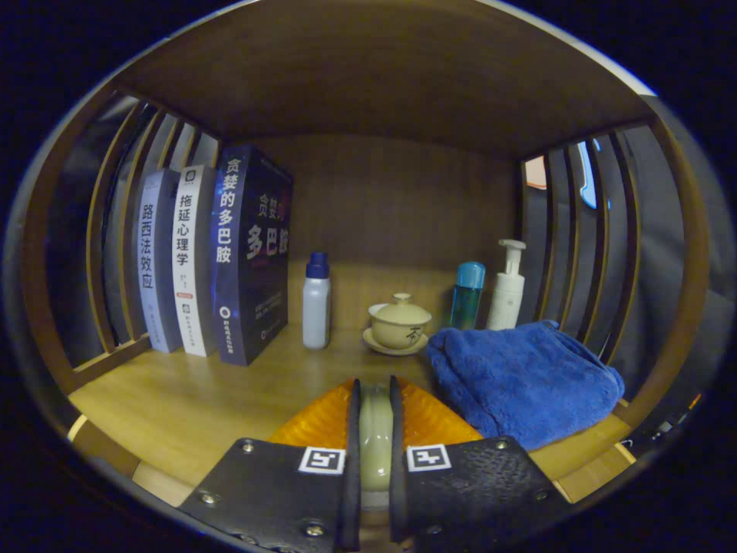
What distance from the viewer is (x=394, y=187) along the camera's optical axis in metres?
0.368

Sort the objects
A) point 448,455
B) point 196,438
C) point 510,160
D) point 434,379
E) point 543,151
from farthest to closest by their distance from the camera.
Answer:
point 510,160 → point 543,151 → point 434,379 → point 196,438 → point 448,455

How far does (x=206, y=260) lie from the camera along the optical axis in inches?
9.31

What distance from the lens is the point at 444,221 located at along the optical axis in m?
0.379

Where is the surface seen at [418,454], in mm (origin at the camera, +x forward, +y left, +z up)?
(55, -14, -60)

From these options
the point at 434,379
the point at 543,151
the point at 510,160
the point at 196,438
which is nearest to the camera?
the point at 196,438

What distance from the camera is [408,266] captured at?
384 millimetres

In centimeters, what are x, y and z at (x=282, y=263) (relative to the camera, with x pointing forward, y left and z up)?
(35.2, 12.5, 2.2)

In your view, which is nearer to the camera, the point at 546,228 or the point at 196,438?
the point at 196,438

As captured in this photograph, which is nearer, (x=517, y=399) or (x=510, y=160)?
(x=517, y=399)

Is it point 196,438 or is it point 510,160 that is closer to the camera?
point 196,438

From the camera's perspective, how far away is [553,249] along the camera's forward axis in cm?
28.4

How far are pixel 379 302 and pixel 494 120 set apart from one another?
361 mm

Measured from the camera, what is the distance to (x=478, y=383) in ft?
0.526

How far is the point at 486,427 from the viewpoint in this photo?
0.406 ft

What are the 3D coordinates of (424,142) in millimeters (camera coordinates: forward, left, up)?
(361, -91, 261)

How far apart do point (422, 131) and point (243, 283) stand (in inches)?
13.87

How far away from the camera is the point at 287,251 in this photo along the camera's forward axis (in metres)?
0.366

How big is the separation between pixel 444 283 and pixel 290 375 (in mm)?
277

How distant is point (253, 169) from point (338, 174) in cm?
16.9

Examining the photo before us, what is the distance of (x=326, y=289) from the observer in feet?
0.985

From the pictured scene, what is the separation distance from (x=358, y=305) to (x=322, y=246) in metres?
0.117

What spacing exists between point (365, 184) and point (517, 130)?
0.256 metres
